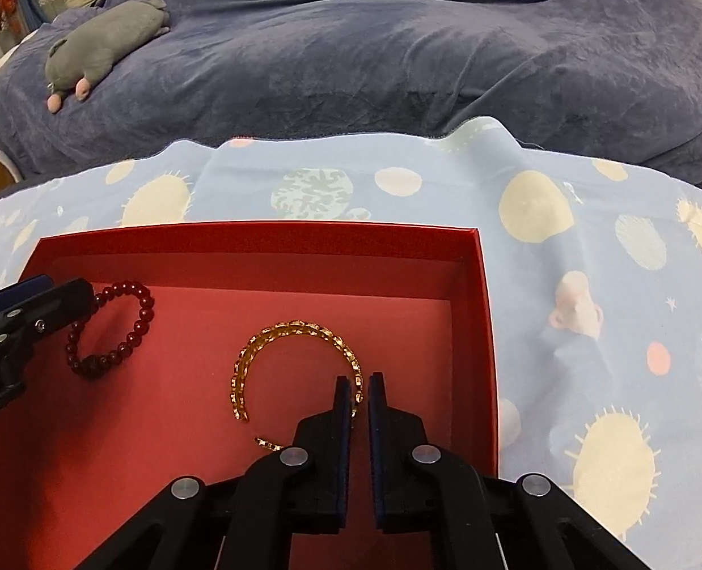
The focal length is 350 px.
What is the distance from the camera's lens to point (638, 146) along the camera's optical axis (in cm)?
51.1

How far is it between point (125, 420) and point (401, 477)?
0.142m

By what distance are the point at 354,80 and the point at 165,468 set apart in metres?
0.635

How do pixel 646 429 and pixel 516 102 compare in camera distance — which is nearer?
pixel 646 429

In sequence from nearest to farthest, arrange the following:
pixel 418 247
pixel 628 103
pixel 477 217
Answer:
pixel 418 247
pixel 477 217
pixel 628 103

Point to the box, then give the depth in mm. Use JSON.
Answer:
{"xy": [258, 229], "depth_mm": 136}

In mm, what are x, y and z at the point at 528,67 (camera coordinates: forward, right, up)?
(494, 318, 404)

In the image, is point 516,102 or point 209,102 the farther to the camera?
point 209,102

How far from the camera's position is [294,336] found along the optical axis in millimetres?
156

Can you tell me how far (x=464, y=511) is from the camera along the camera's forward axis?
56mm

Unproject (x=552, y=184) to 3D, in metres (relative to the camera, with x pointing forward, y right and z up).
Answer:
(0.170, 0.113, 0.058)

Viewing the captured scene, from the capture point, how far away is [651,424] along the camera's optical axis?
11.4 centimetres

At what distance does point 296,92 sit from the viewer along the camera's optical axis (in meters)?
0.583

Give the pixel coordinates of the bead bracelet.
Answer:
(142,311)

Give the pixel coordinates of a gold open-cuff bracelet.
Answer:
(292, 331)

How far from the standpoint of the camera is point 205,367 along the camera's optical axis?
0.152 m

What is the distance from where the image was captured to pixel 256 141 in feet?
0.811

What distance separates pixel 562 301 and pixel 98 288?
259 mm

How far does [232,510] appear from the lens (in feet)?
0.208

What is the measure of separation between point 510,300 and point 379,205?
0.302 ft
